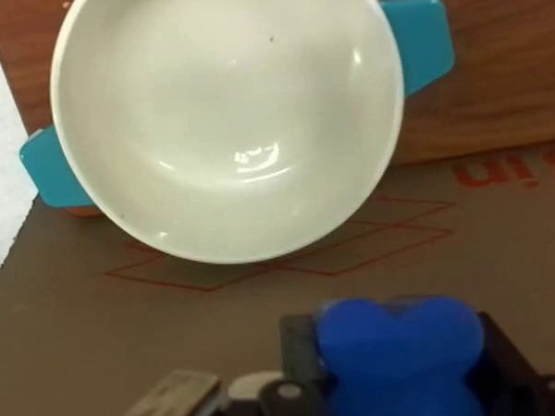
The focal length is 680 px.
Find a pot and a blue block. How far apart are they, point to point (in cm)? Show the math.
Pot: at (236, 112), depth ≈ 28.2 cm
Blue block: at (401, 378), depth ≈ 14.5 cm
Gap across the image ≈ 10.2 cm
Depth gap = 28.2 - 14.5 = 13.7 cm
Distance = √(gap across the image² + depth gap²) = √(10.2² + 13.7²) = 17.1 cm
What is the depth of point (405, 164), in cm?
31.0
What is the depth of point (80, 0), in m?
0.223
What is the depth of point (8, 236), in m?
1.219
